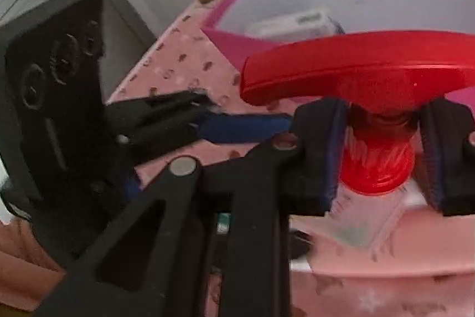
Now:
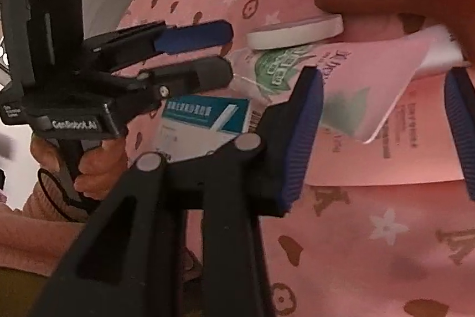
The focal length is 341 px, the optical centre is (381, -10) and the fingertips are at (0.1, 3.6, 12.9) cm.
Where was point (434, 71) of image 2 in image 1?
[406, 207]
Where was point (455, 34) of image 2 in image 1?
[420, 183]
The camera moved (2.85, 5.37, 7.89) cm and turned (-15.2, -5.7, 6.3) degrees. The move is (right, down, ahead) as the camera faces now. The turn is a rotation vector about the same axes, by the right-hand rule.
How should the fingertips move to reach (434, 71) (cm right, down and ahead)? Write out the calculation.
Match in image 1: (406, 207)
Lens distortion: too large to triangulate
Depth by eye ≈ 15.6 cm
Right of the camera = (x - centre x) × depth / focal length = (434 - 381) × 15.6 / 341 = 2.4 cm
Down from the camera = (y - centre y) × depth / focal length = (71 - (-10)) × 15.6 / 341 = 3.7 cm
Offset = (right, down, depth) - fingertips = (2.4, 3.7, 15.6) - (0.1, 3.6, 12.9) = (2.3, 0.1, 2.7) cm
If I closed now, would that point be between the fingertips? no
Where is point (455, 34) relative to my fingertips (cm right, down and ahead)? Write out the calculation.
Match in image 1: (420, 183)
Lens distortion: too large to triangulate
Depth by eye ≈ 15.6 cm
Right of the camera = (x - centre x) × depth / focal length = (455 - 381) × 15.6 / 341 = 3.4 cm
Down from the camera = (y - centre y) × depth / focal length = (34 - (-10)) × 15.6 / 341 = 2.0 cm
Offset = (right, down, depth) - fingertips = (3.4, 2.0, 15.6) - (0.1, 3.6, 12.9) = (3.3, -1.6, 2.7) cm
If I closed now, would that point be between the fingertips? no
